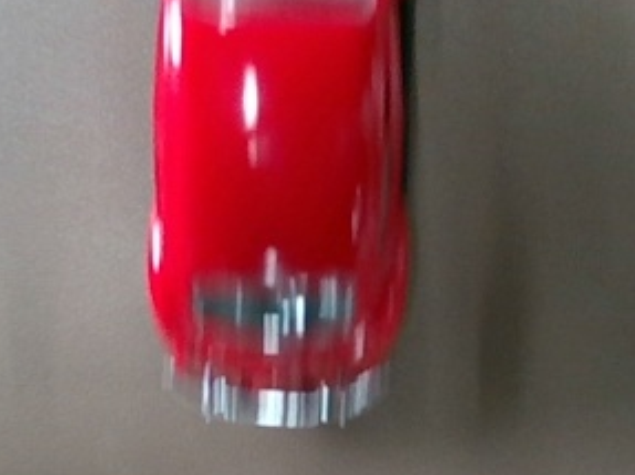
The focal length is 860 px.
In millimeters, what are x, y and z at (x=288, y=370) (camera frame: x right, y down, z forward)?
(-4, 20, 130)

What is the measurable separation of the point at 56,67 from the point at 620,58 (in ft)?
0.347

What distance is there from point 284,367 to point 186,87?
44 millimetres

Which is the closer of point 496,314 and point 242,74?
point 242,74

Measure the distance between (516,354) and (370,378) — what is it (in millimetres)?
39

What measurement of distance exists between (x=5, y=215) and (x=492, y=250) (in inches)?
3.67

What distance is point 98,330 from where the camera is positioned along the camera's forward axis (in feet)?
0.541

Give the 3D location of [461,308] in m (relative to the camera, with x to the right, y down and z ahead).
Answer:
(0.027, 0.014, 0.166)

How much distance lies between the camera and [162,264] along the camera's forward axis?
5.15 inches

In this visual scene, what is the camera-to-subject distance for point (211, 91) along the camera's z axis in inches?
4.73

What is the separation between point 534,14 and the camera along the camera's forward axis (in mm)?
160

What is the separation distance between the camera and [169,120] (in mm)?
125

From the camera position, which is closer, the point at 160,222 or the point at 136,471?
the point at 160,222

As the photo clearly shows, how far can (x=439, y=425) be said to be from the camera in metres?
0.168

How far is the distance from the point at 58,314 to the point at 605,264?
10.5 cm

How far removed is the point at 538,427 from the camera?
169 mm

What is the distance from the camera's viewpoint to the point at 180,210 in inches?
4.97

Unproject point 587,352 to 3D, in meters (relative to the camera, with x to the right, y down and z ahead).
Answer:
(0.052, 0.022, 0.167)

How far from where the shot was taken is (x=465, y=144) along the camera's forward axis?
16.2 centimetres

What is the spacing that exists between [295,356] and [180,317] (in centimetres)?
1.9

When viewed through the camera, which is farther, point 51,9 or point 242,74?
point 51,9
